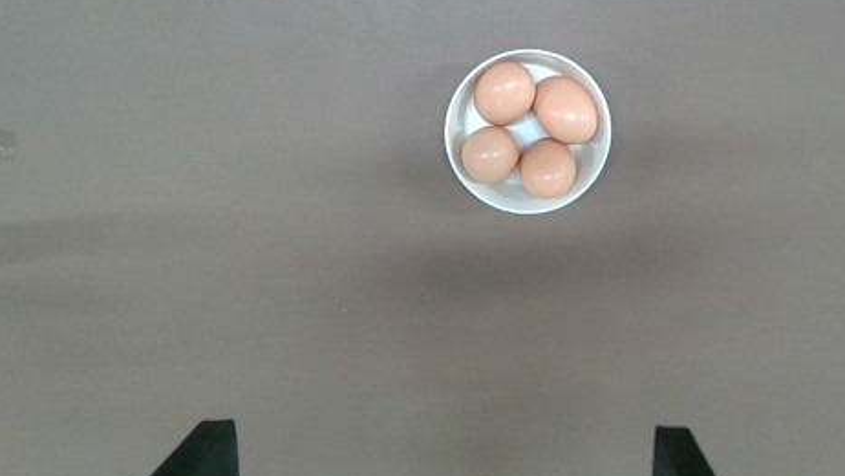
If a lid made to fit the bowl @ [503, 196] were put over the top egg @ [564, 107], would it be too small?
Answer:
no
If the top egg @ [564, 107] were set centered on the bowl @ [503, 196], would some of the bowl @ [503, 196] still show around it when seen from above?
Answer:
yes
